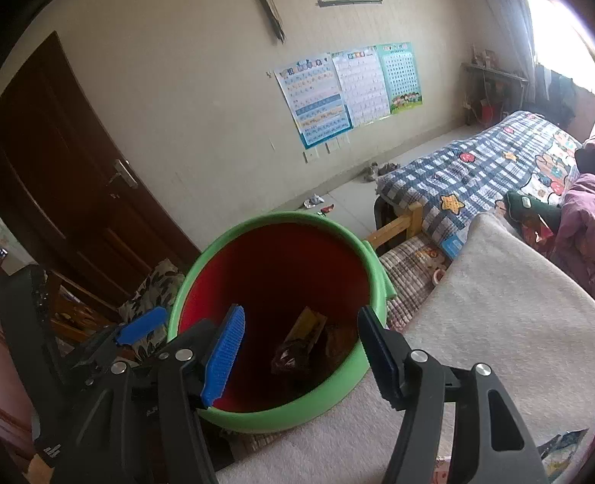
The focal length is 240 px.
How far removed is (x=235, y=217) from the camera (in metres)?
1.551

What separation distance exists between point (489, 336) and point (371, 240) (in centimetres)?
50.4

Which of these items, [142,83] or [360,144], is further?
[360,144]

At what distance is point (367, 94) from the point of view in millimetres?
1346

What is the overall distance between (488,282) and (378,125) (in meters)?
1.673

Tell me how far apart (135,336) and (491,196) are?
3.282 feet

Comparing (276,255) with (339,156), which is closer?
(276,255)

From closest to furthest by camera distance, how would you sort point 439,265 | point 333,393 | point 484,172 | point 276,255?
point 333,393
point 276,255
point 439,265
point 484,172

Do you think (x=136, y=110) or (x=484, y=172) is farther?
(x=136, y=110)

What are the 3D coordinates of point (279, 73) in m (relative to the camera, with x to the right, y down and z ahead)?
(-0.105, -0.965, 1.090)

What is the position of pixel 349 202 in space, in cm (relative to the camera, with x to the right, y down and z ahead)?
(35.1, -27.1, 155.5)

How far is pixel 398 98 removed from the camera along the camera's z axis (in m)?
1.440

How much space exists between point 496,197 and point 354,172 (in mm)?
1177

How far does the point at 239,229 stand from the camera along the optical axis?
11.48 inches

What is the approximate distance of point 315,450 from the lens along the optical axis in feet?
0.471

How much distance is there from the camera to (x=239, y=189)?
4.742ft

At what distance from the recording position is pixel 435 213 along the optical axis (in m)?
0.665

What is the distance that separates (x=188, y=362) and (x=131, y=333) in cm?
14.5

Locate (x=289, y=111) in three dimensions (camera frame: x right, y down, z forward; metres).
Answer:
(-0.050, -0.782, 1.261)

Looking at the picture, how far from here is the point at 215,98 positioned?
41.40 inches

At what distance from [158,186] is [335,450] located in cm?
145.3

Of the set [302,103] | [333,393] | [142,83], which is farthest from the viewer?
[302,103]

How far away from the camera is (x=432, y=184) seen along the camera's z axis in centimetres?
73.4
